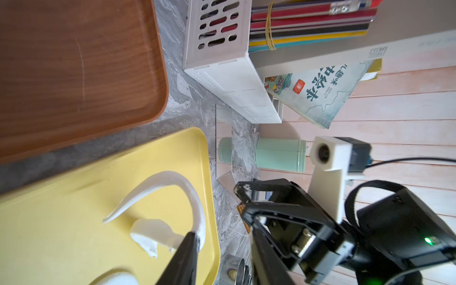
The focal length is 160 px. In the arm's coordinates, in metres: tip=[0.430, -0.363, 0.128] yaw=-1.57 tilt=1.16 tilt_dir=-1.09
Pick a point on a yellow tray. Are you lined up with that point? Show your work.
Yellow tray: pixel (59, 246)
Spot straight below the gripper: (196, 228)
Offset right in the image ≈ -0.038 m
Offset up in the image ≈ -0.014 m
Image right, in the arm's axes = (cos(yaw), sin(yaw)) = (cos(-1.57), sin(-1.57)) = (0.001, -1.000)
Image up, in the arm's axes = (-sin(yaw), cos(yaw)) = (1.000, 0.001)
Move = offset right * image right + offset up * image up = -0.038 * (0.001, -1.000) + (-0.014) * (1.000, 0.001) = (-0.014, 0.038) m
New position = tip + move = (0.430, -0.363) + (-0.014, 0.038) = (0.416, -0.325) m
Distance to move = sqrt((-0.014)^2 + 0.038^2) = 0.040 m
Lined up (within 0.02 m)? 0.040 >= 0.02, so no
